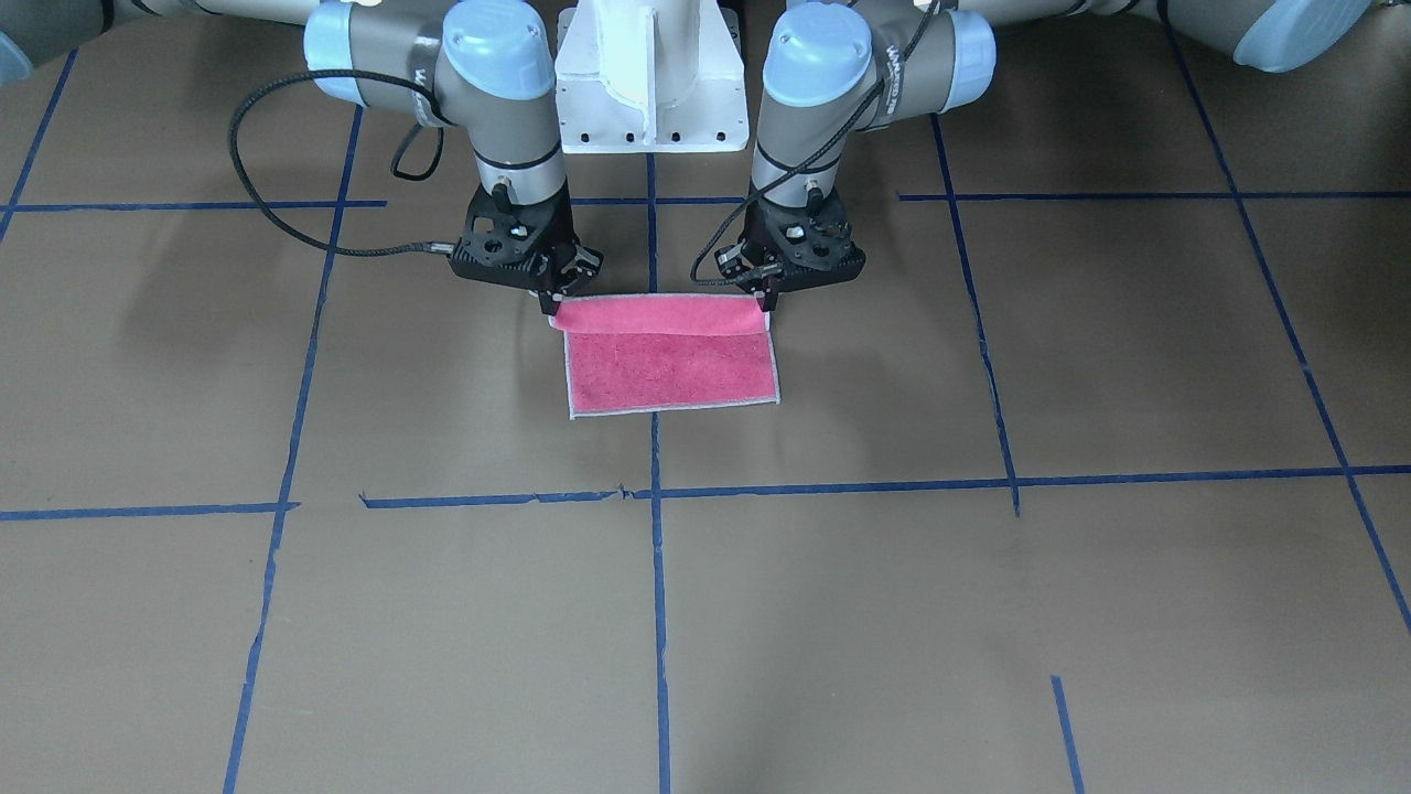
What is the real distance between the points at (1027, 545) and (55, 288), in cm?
115.7
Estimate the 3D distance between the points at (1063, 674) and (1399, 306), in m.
0.69
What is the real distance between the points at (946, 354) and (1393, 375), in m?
0.55
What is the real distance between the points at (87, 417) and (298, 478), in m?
0.25
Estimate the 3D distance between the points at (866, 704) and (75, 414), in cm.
90.8
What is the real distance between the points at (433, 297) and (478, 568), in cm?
34.1
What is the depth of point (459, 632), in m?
0.77
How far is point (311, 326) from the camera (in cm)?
89.5
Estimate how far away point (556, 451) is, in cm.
84.6
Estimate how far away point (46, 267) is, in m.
0.92
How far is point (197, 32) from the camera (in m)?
1.07
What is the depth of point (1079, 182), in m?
1.04
